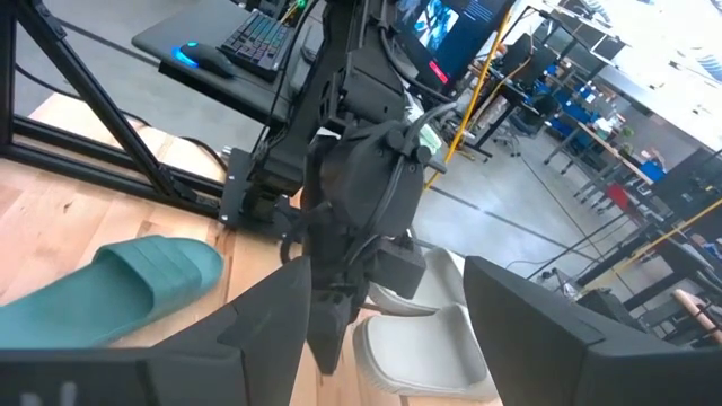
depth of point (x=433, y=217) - 3.07 m.
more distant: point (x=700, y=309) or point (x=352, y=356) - Point (x=700, y=309).
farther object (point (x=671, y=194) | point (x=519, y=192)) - Point (x=519, y=192).
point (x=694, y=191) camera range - 2.47 m.
